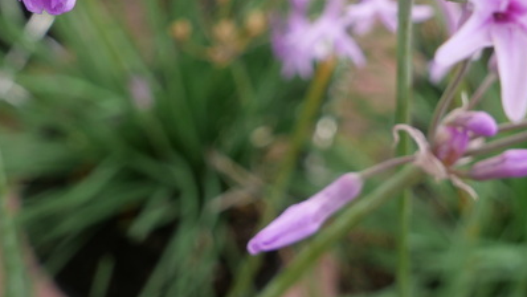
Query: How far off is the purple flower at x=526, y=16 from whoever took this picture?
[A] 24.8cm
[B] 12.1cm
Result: B
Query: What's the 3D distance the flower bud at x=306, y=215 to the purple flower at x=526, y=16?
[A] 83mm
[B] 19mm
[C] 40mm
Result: C
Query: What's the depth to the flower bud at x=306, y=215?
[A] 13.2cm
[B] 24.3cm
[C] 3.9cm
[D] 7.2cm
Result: A
